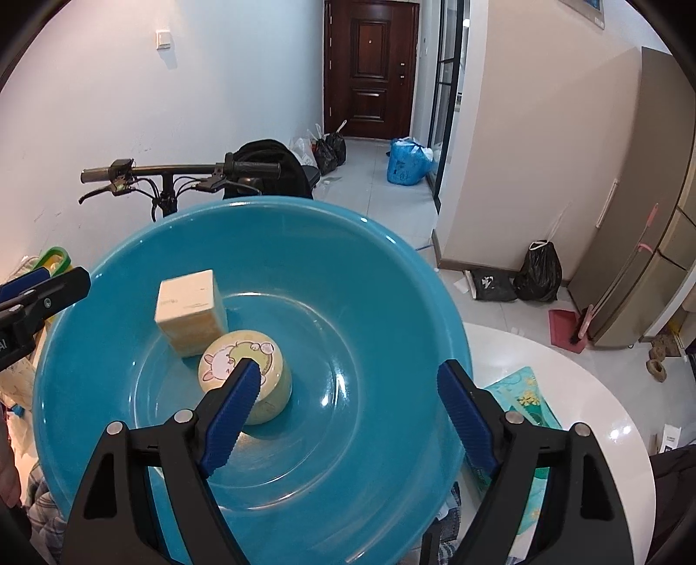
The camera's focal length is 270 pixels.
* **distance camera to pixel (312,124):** 263 cm
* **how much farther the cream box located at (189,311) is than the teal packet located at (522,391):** 3 cm
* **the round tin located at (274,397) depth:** 18 cm
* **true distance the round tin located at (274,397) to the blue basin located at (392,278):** 12 cm
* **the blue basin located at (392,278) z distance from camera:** 19 cm
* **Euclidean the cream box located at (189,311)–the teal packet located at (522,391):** 28 cm
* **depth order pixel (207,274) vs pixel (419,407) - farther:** Pixel (207,274)
